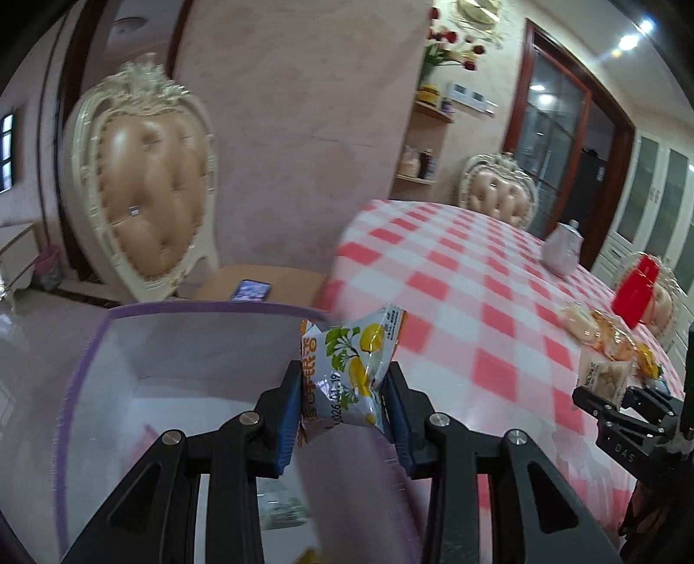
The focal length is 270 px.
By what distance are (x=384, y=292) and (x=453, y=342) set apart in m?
0.096

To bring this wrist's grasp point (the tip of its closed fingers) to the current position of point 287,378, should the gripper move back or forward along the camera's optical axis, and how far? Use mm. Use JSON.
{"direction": "back", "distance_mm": 31}

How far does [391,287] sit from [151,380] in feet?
1.011

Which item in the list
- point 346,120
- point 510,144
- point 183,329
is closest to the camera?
point 183,329

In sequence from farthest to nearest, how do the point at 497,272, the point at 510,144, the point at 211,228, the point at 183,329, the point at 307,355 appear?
the point at 510,144, the point at 211,228, the point at 497,272, the point at 183,329, the point at 307,355

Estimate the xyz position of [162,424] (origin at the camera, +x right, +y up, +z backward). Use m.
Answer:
(-0.195, -0.136, -0.217)

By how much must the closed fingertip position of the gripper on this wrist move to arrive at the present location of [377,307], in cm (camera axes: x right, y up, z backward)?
(3.5, 2.6, -14.2)

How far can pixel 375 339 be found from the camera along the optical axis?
10.2 centimetres

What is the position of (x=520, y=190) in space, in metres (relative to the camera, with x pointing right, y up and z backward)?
(1.004, 0.610, -1.171)

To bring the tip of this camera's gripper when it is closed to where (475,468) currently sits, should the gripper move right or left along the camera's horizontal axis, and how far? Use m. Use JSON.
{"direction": "right", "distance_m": 0.034}

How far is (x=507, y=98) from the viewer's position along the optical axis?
96.9 cm

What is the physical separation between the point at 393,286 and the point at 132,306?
0.286m

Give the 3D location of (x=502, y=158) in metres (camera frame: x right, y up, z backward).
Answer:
(0.912, 0.801, -1.164)

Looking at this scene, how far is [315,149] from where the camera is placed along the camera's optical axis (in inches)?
35.35

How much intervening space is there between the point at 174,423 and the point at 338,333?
0.245 metres

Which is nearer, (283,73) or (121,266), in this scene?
(121,266)

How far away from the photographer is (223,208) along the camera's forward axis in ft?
3.276

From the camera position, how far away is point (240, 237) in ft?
3.565

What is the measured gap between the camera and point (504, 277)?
1.408ft

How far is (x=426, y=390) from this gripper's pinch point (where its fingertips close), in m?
0.099

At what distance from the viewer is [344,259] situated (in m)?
0.346

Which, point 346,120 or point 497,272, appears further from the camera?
point 346,120

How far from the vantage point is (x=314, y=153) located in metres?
0.907

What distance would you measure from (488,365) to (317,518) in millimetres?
222

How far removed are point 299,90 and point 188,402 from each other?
101.1 centimetres

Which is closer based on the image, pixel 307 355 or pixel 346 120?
pixel 307 355

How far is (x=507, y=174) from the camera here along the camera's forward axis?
1182mm
